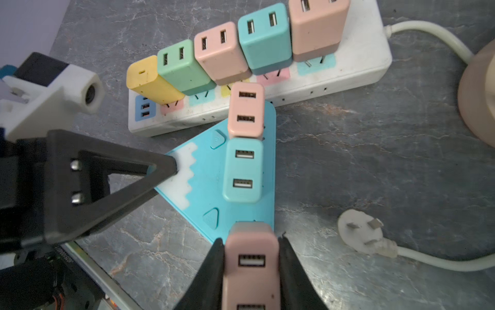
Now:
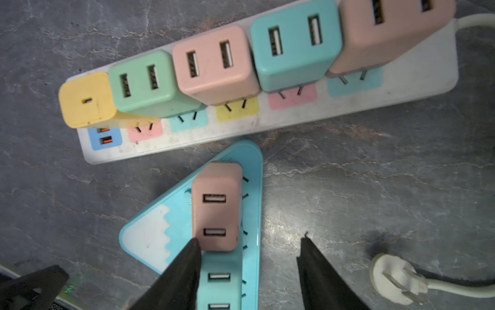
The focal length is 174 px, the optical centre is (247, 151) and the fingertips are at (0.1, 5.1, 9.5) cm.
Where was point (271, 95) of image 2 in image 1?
[258, 77]
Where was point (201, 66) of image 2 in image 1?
[209, 44]
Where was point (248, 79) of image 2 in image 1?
[236, 52]
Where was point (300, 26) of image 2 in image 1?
[264, 18]
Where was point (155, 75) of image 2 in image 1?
[183, 52]
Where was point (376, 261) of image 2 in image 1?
[342, 214]
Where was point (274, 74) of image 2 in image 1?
[250, 45]
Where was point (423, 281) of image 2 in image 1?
[392, 245]
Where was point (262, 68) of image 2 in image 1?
[243, 42]
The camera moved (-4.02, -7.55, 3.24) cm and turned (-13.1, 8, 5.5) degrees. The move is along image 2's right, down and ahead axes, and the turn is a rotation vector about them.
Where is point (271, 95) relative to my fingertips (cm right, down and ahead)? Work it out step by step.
Match in image 1: (258, 77)
Lens distortion: small
Corrected for the turn = (258, 77) rotated by (13.1, -8, -5.5) degrees = (223, 24)
Shift in y = 24 − 95 = -71 px
Pixels from centre = 24 − 151 = -127 px
Depth = (focal length × move down − pixels from centre × move ahead) / shift = (174 × (-7.55) − (-127) × 3.24) / (-71) = (-1313.7 − (-411.48)) / (-71) = -902.22 / (-71) = 12.7 cm
Right of the camera ≈ 1.7 cm
Down from the camera ≈ -3.8 cm
From the fingertips = (right, down, depth) − fingertips = (1.7, -3.8, 12.7) − (0.1, 5.1, 9.5) = (1.6, -8.9, 3.2) cm
Is that point where the fingertips would close? no
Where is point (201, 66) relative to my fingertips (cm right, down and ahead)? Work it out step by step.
Match in image 1: (209, 44)
Lens distortion: small, but non-square pixels can throw off triangulation
Depth by eye ≈ 9.1 cm
Right of the camera ≈ -2.4 cm
Down from the camera ≈ -4.1 cm
From the fingertips = (right, down, depth) − fingertips = (-2.4, -4.1, 9.1) − (0.1, 5.1, 9.5) = (-2.5, -9.2, -0.4) cm
Is that point where the fingertips would close? no
